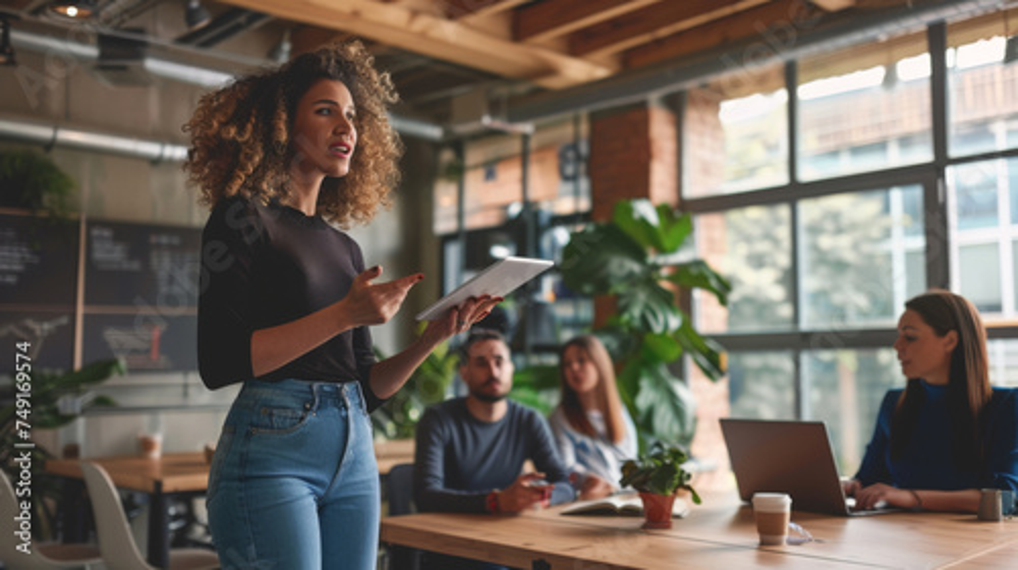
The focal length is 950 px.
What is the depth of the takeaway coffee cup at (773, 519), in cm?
186.5
